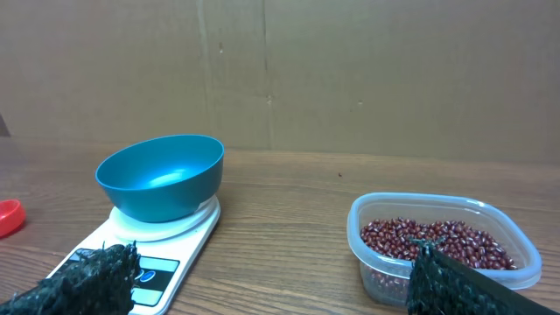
Input: Compute the depth of pixel (187, 191) in camera coordinates. Answer in centimetres. Answer in a sentence.
Output: The estimated depth of pixel (187, 191) from the camera is 33.9 cm.
Input: Find the distance between the bowl at (162, 176) and the camera. Answer in centimetres. Answer in a sentence.
Output: The distance from the camera to the bowl at (162, 176) is 45.3 cm.
Input: How far back from the lens is pixel (90, 108)? Answer in centimetres. Answer in a sentence.
Output: The z-distance from the camera to pixel (90, 108) is 72.8 cm.
Input: Looking at this photo, what's the depth of pixel (25, 279)? Answer in centimetres. Answer in a sentence.
Output: The scene depth at pixel (25, 279) is 33.7 cm.
Input: What's the camera depth reading for pixel (206, 282)? Answer in centimetres. Answer in a sentence.
Output: The distance from the camera to pixel (206, 282) is 32.0 cm.
Input: what is distance between pixel (187, 191) and the bowl at (162, 176)
Answer in centimetres. Answer in a sentence.
Output: A straight line from pixel (187, 191) to the bowl at (162, 176) would be 13.8 cm long.
Input: Does the camera see pixel (186, 38) at a greater distance than pixel (165, 130)? Answer yes or no.
Output: no
Input: Given 70 cm, is pixel (34, 234) nearer the camera than that? Answer yes or no.
Output: yes
